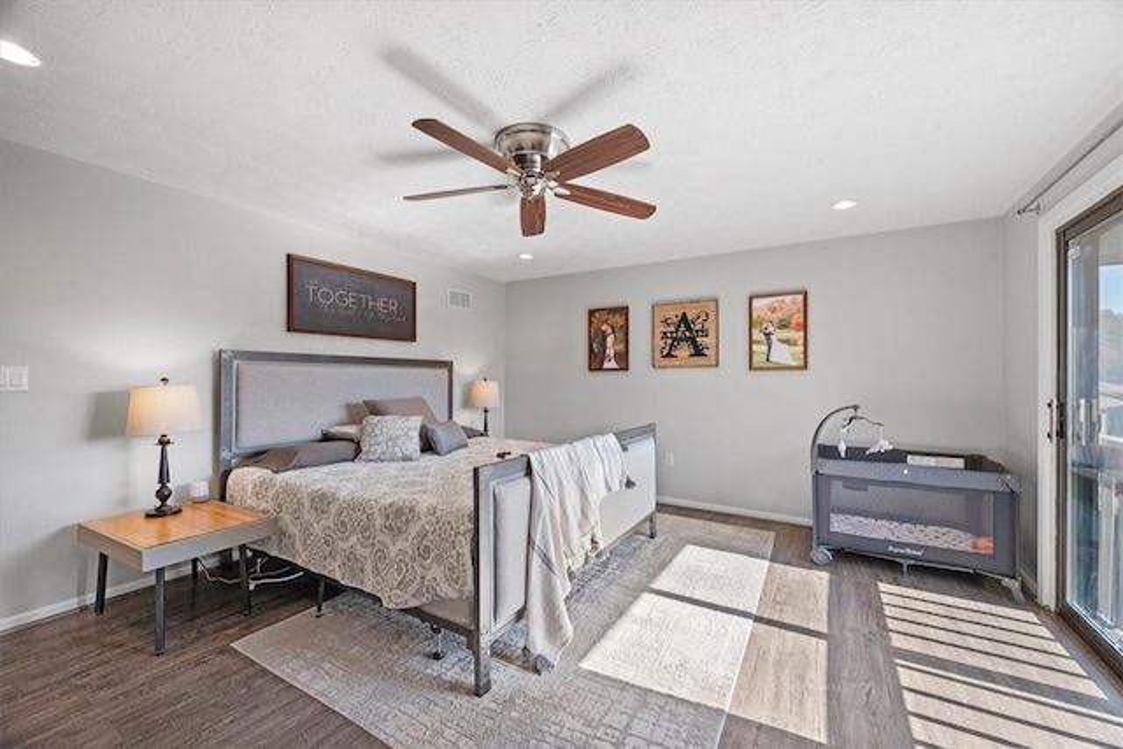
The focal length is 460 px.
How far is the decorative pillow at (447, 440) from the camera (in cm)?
359.5
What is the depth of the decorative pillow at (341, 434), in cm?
343.6
